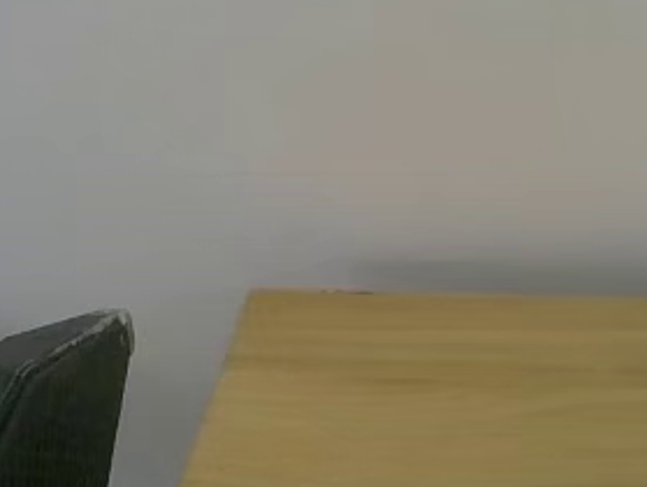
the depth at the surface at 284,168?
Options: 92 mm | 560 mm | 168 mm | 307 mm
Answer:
307 mm
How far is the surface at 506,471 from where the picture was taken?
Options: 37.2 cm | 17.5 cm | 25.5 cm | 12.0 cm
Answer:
25.5 cm
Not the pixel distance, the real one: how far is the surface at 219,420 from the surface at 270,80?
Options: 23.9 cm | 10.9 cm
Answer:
10.9 cm
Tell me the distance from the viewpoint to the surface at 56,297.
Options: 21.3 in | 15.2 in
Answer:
15.2 in
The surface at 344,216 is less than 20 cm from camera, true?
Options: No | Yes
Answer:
No
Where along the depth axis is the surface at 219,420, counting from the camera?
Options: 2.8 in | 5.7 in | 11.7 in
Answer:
11.7 in
